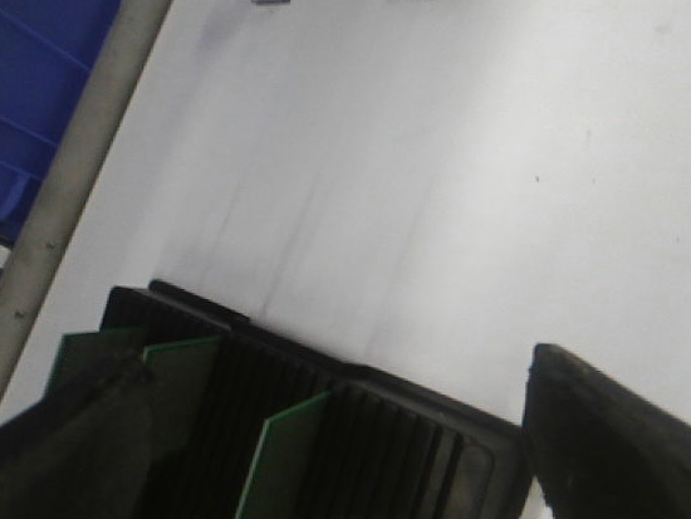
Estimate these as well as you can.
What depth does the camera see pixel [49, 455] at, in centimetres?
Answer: 7.9
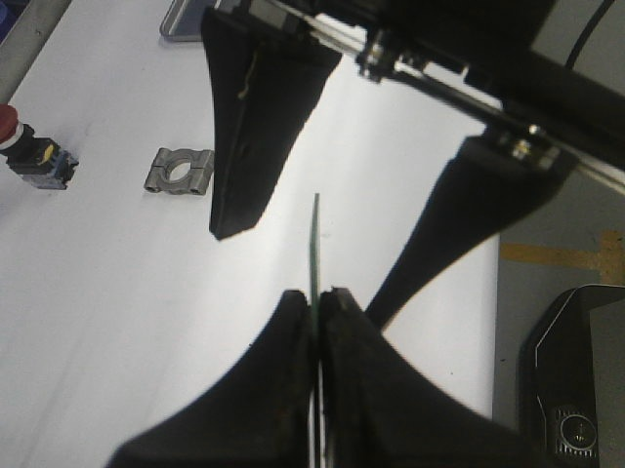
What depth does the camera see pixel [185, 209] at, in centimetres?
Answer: 38.2
